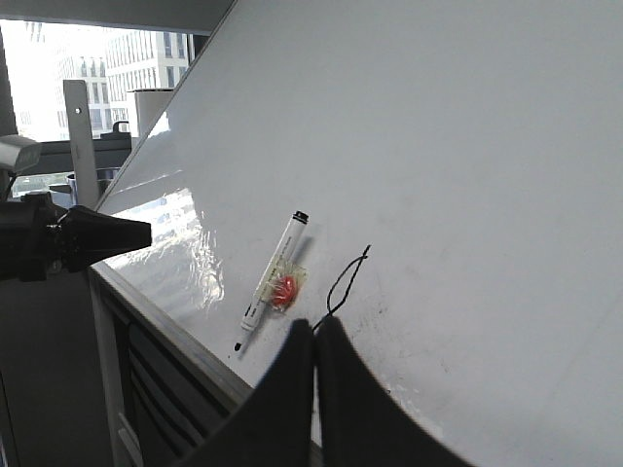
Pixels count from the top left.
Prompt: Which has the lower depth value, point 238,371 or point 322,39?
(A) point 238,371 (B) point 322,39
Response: A

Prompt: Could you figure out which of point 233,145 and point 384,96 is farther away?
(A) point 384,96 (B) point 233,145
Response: B

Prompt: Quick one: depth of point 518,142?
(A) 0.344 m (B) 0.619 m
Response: A

